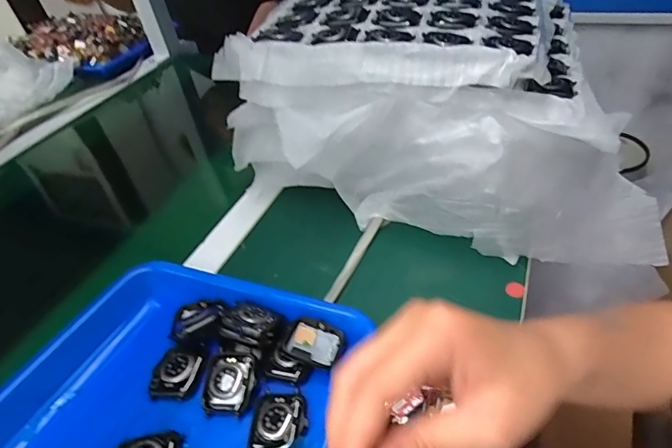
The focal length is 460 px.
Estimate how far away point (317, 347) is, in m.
0.343
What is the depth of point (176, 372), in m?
0.342
